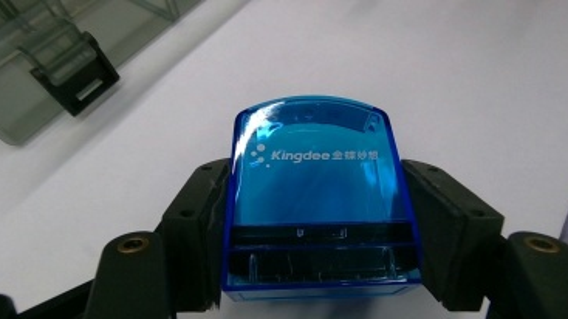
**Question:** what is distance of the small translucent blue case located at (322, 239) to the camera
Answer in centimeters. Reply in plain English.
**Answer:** The range from the camera to the small translucent blue case located at (322, 239) is 8.5 centimeters.

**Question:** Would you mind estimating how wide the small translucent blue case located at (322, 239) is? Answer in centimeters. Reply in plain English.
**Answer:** Width-wise, the small translucent blue case located at (322, 239) comes in at 5.0 centimeters.

